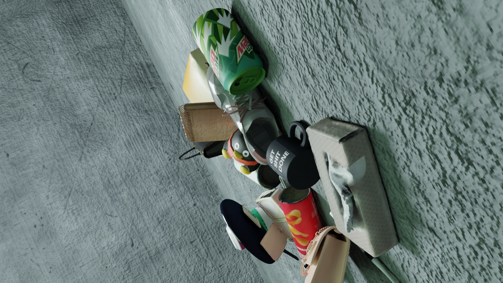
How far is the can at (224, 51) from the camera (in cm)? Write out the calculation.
Opposite edges: (202, 13), (252, 89)
Actual size across the view: about 16.4 cm
Apparent size = sqrt((252 - 202)^2 + (89 - 13)^2) = 91 px
Focal length: about 360 px
Depth = focal length * actual size / apparent size = 360 * 16.4 / 91 = 64.9 cm
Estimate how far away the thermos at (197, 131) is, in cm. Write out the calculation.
Opposite edges: (205, 102), (205, 142)
Actual size across the view: about 13.6 cm
Apparent size = 142 - 102 = 40 px
Depth = focal length * actual size / apparent size = 360 * 13.6 / 40 = 122.4 cm
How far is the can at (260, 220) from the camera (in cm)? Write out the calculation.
Opposite edges: (230, 241), (265, 212)
Actual size across the view: about 13.4 cm
Apparent size = sqrt((265 - 230)^2 + (241 - 212)^2) = 45 px
Depth = focal length * actual size / apparent size = 360 * 13.4 / 45 = 107.2 cm
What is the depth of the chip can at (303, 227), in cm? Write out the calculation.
Opposite edges: (282, 190), (305, 260)
Actual size across the view: about 15.5 cm
Apparent size = sqrt((305 - 282)^2 + (260 - 190)^2) = 74 px
Depth = focal length * actual size / apparent size = 360 * 15.5 / 74 = 75.4 cm
